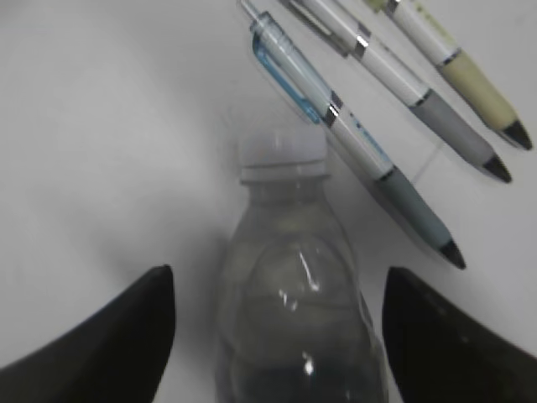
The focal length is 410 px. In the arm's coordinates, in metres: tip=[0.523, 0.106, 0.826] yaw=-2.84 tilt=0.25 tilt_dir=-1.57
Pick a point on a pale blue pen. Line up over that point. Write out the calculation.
Pale blue pen: pixel (277, 52)
Spot straight below the gripper: (263, 249)
Gap right in the image ≈ 0.006 m
Gap up in the image ≈ 0.085 m
Image right, in the arm's axes = (cos(yaw), sin(yaw)) = (cos(-2.84), sin(-2.84)) = (-0.955, -0.297)
Image up, in the arm's axes = (-sin(yaw), cos(yaw)) = (0.297, -0.955)
Move = gap right · image right + gap up · image up = 0.006 · (-0.955, -0.297) + 0.085 · (0.297, -0.955) = (0.020, -0.083) m
Target = tip + move = (0.523, 0.106) + (0.020, -0.083) = (0.543, 0.023) m
Distance to move = √(0.020² + (-0.083)²) = 0.085 m
Already lined up (within 0.02 m)? 0.085 ≥ 0.02, so no
